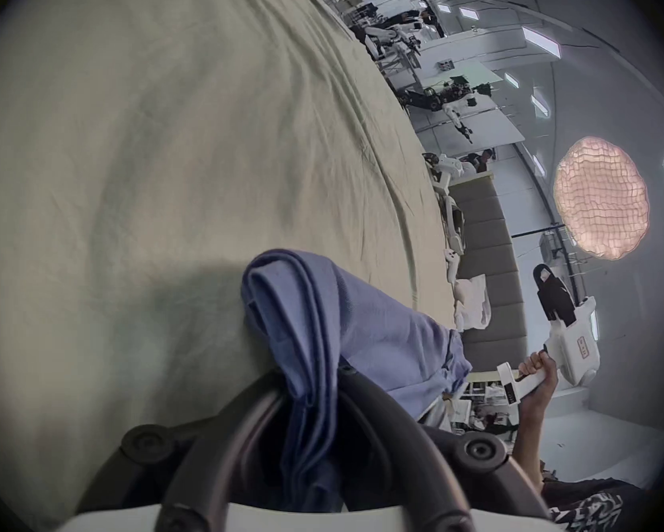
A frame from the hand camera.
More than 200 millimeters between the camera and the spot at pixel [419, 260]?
Yes
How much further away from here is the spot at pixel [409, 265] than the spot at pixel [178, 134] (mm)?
Approximately 244 millimeters
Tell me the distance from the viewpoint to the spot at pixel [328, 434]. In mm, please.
Approximately 70 millimeters
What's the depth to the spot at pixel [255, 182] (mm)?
Approximately 106 millimeters
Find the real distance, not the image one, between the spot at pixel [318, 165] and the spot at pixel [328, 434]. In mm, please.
Approximately 164 millimeters
